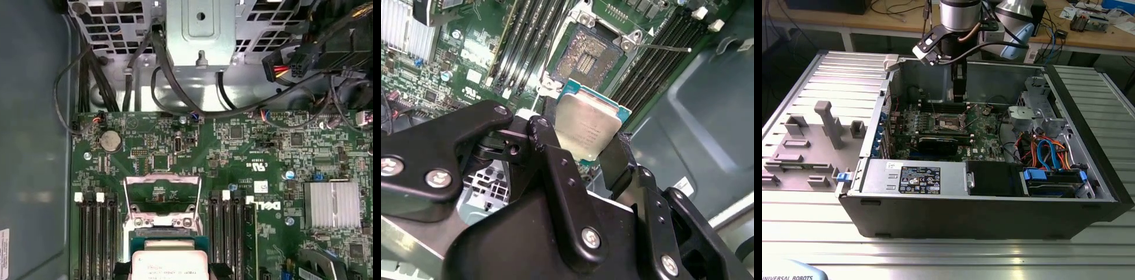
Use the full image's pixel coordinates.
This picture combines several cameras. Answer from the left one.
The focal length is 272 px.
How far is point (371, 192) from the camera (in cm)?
25.4
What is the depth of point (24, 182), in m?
0.18
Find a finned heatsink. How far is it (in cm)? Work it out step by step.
Location: (331, 205)
Edge pixels: (332, 182), (332, 227)
Apparent size = 227 - 182 = 45 px
Real size: about 4.1 cm
Distance from the camera = focal length * real size / apparent size = 272 * 4.1 / 45 = 24.8 cm
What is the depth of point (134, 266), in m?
0.15
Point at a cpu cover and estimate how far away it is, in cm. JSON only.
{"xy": [164, 220], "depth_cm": 25.4}
